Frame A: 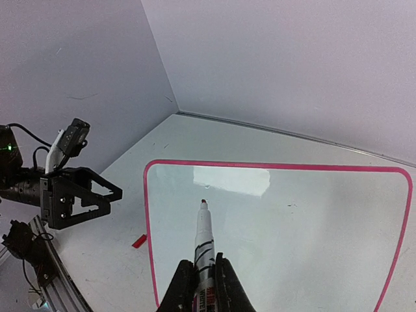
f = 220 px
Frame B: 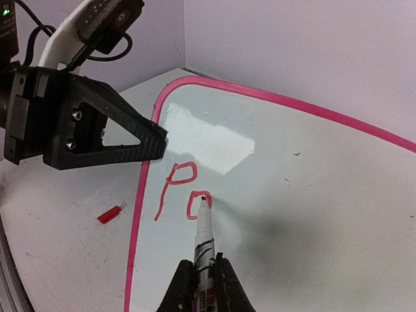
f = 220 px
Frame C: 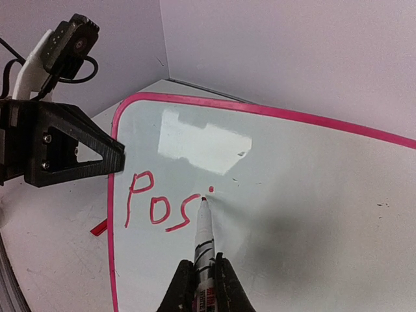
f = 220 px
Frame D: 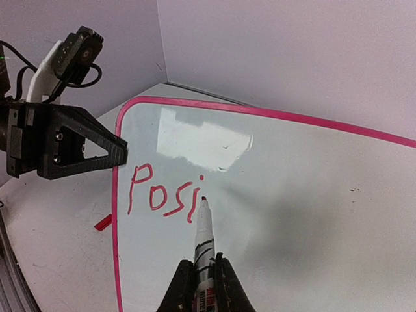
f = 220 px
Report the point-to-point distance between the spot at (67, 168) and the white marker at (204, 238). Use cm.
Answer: 13.8 centimeters
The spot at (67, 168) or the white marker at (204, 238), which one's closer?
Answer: the white marker at (204, 238)
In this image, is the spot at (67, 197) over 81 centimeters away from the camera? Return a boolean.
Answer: false
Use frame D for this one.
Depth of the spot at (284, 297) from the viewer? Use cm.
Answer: 15.7 centimeters
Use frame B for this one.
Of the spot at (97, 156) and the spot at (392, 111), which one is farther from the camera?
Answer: the spot at (392, 111)
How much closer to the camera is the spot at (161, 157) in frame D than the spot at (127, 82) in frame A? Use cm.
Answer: 61.9 centimeters
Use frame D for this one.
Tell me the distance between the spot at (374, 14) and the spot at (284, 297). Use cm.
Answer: 54.3 centimeters
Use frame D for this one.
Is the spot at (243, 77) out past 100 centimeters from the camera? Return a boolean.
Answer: false
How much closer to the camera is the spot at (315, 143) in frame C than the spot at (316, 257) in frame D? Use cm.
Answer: 2.6 centimeters
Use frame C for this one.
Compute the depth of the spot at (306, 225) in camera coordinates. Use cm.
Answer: 12.7 centimeters
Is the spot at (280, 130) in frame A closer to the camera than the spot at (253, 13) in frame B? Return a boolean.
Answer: false
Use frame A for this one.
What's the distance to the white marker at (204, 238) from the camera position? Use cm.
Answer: 10.5 centimeters
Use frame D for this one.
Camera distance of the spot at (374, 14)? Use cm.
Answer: 31.4 centimeters
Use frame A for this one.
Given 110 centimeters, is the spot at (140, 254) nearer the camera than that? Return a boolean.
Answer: true
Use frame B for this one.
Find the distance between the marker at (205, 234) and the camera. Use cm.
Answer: 10.7 centimeters
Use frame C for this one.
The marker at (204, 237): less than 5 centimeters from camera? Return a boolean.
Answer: false
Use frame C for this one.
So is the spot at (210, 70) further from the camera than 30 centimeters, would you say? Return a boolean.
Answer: true
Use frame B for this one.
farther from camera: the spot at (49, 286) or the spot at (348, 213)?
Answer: the spot at (49, 286)
